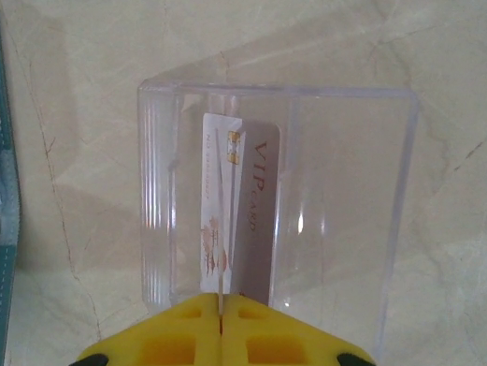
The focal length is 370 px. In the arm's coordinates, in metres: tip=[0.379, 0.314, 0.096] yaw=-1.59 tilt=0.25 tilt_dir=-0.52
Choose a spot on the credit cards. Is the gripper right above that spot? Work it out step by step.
Credit cards: at (238, 204)
Where the gripper would land: (199, 214)
Offset right in the image ≈ 0.009 m
Offset up in the image ≈ 0.023 m
Image right, in the arm's axes = (cos(yaw), sin(yaw)) = (cos(-1.59), sin(-1.59)) = (-0.019, -1.000)
Image up, in the arm's axes = (-sin(yaw), cos(yaw)) = (1.000, -0.019)
Move = offset right · image right + offset up · image up = 0.009 · (-0.019, -1.000) + 0.023 · (1.000, -0.019) = (0.023, -0.009) m
Target = tip + move = (0.379, 0.314) + (0.023, -0.009) = (0.402, 0.305) m
Distance to move = √(0.023² + (-0.009)²) = 0.025 m
Lined up (within 0.02 m)? 0.025 ≥ 0.02, so no
